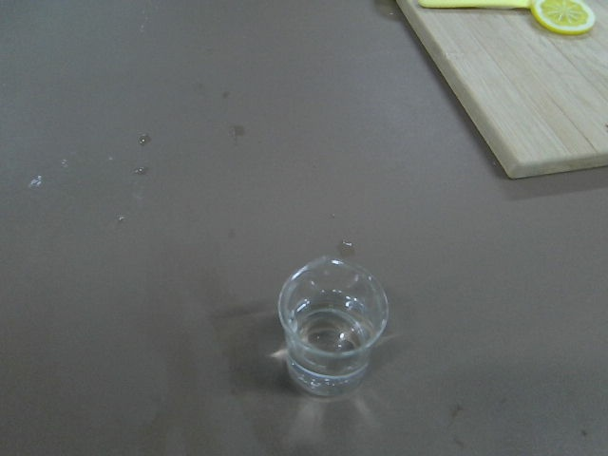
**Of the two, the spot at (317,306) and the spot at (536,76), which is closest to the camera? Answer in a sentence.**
The spot at (317,306) is nearer the lens.

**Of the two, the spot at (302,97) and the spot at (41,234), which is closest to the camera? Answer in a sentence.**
The spot at (41,234) is nearer the lens.

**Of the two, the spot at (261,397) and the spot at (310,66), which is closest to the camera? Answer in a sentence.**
The spot at (261,397) is nearer the lens.

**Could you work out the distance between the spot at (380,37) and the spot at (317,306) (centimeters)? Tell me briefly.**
Around 31.9 centimeters, point to point.

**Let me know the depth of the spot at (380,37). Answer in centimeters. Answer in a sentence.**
I'd say 45.8 centimeters.

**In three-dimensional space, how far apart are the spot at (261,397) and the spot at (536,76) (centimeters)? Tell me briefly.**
Approximately 35.0 centimeters.

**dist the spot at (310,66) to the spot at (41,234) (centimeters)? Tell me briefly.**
Straight line: 27.7 centimeters.

